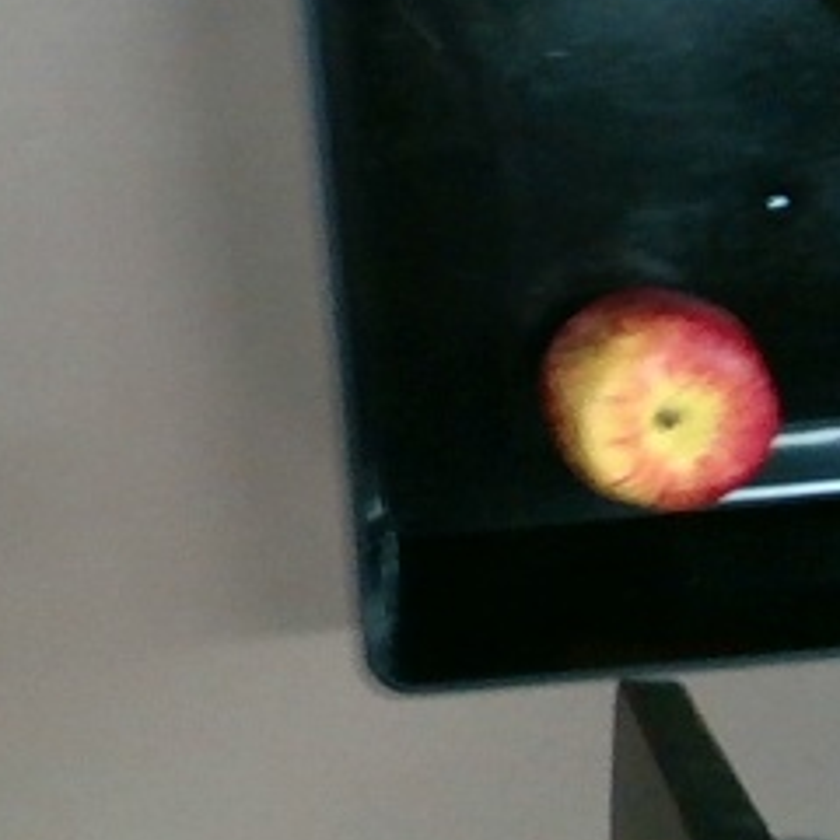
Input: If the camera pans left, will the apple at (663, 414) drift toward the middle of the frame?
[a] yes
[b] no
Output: [b]
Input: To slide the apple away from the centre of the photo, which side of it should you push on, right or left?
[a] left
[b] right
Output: [a]
